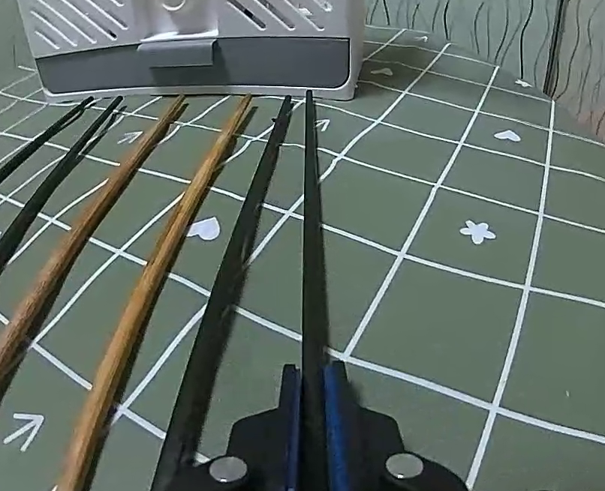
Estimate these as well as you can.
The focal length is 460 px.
The z-distance from the camera to the surface at (149, 148) is 23 cm.
Between the surface at (344, 436) and the surface at (43, 11), the distance is 33 cm.
The surface at (523, 441) sits 11 cm from the camera.
The surface at (344, 436) is at a depth of 9 cm.
The depth of the surface at (43, 11) exceeds that of the surface at (508, 238) by 9 cm.
The distance of the surface at (508, 238) from the surface at (19, 484) is about 19 cm.
